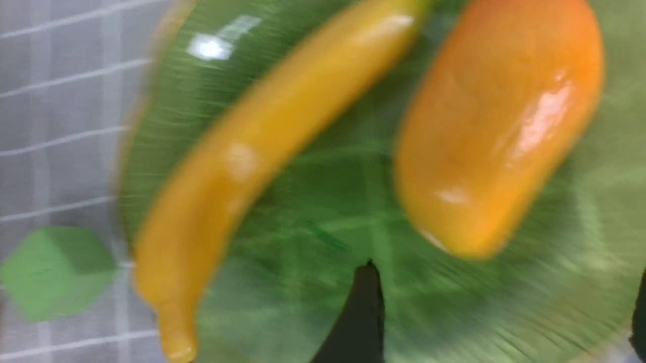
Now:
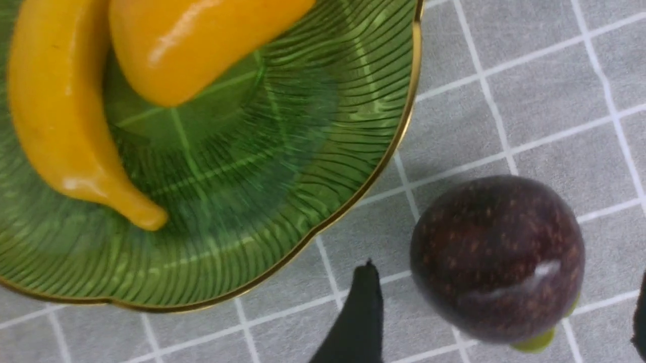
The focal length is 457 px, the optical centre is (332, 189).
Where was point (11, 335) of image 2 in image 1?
out of view
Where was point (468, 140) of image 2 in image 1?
out of view
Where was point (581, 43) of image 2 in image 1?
out of view
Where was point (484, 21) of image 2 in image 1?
out of view
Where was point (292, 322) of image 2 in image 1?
out of view
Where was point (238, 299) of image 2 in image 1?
out of view
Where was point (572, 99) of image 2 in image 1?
out of view
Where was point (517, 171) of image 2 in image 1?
out of view
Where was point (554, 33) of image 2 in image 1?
out of view
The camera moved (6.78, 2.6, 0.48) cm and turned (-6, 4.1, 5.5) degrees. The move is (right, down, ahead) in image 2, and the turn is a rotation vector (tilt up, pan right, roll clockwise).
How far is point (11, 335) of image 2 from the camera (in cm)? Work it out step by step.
Match in image 1: out of view, so can't triangulate
Depth by eye: about 24.5 cm
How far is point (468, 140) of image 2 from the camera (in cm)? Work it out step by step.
Match in image 1: out of view, so can't triangulate
Depth by eye: about 21.2 cm
